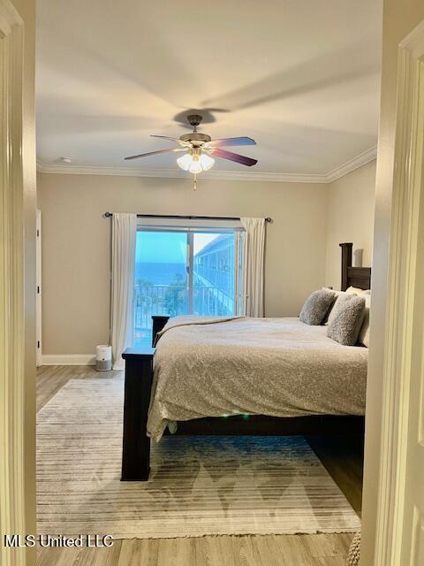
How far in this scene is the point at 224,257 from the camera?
5.44 metres

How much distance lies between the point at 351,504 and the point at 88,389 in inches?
117

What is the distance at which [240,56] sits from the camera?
7.65ft

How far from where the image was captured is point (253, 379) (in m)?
2.47

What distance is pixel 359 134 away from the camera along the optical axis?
144 inches

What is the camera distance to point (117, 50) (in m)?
2.28

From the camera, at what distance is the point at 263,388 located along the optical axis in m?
2.48

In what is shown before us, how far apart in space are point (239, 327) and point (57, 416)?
1.88 metres

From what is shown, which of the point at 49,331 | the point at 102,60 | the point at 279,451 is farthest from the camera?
the point at 49,331

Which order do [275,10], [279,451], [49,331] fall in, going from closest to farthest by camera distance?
1. [275,10]
2. [279,451]
3. [49,331]

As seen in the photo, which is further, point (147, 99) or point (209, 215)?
point (209, 215)

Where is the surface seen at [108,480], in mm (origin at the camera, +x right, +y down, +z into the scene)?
(-679, 1291, 2453)

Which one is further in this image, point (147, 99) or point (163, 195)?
point (163, 195)

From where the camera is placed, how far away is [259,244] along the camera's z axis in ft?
17.3

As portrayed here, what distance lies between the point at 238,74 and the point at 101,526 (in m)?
2.88

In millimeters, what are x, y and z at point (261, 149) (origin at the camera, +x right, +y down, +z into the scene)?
(552, -1481, 4152)

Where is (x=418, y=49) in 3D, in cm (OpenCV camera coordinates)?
(54, -61, 98)

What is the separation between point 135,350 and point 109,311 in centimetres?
286

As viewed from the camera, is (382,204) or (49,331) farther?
(49,331)

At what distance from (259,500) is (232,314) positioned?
3.23 meters

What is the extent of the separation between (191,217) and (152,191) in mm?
647

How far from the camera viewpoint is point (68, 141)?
4043mm

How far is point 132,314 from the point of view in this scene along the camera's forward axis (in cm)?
520
